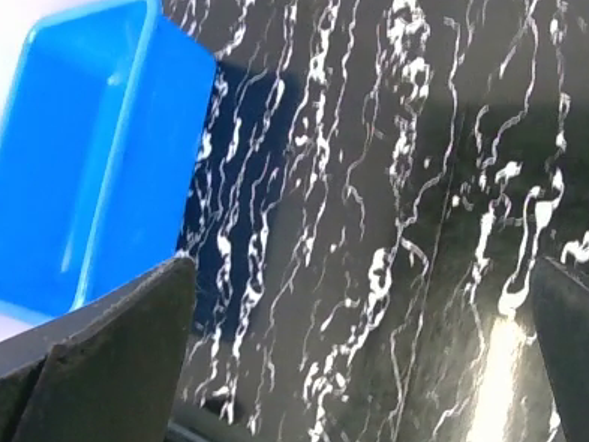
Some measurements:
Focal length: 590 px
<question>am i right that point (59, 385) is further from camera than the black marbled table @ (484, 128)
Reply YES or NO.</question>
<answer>NO.</answer>
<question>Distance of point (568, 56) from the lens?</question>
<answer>Approx. 459 mm.</answer>
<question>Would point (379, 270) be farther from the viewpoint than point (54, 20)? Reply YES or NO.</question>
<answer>NO.</answer>
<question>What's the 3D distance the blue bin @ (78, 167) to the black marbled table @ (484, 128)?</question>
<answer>Approx. 632 mm.</answer>
